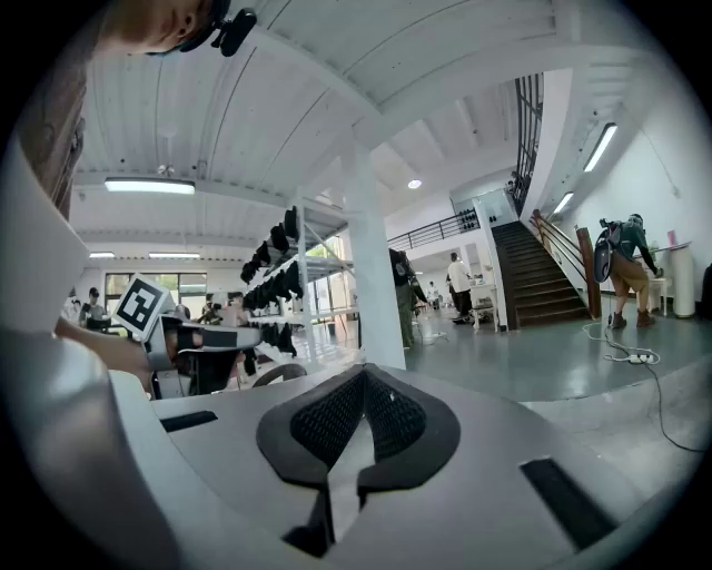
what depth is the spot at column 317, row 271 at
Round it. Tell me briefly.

Somewhere near 5 ft.

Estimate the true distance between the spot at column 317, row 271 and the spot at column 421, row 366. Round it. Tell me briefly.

Around 5 ft, point to point.

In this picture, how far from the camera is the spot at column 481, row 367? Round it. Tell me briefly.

Roughly 4 ft from the viewpoint.

